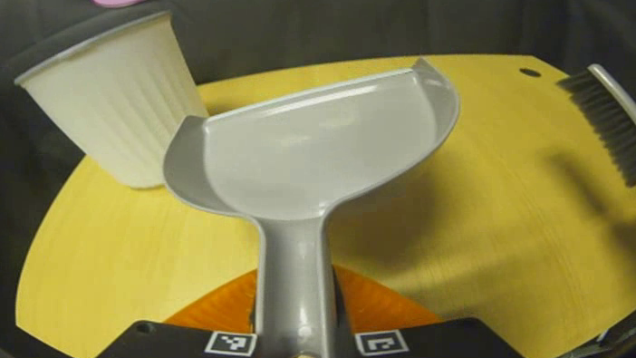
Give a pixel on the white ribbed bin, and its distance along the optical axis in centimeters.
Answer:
(114, 98), 20.2 centimeters

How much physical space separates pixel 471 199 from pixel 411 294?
0.112 m

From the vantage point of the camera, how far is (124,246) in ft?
0.748

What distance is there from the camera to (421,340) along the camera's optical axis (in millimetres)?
67

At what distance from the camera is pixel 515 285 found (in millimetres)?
160

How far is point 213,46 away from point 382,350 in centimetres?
58.1

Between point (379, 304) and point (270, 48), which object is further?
point (270, 48)

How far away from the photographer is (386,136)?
0.597 ft

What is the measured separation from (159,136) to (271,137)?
0.448 feet

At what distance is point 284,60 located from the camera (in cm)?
52.9

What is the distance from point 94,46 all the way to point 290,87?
330 millimetres

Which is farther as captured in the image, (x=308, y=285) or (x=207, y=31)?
(x=207, y=31)

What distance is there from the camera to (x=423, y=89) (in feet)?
0.634

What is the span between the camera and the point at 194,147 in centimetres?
20.9

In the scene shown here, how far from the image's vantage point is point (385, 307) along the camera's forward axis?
0.095 meters

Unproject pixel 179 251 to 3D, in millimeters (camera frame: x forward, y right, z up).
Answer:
(223, -118, -72)

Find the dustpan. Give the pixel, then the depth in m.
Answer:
(313, 143), 0.196 m

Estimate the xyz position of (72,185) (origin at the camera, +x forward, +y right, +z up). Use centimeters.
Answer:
(31.8, -36.5, -1.6)

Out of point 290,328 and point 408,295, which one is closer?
point 290,328
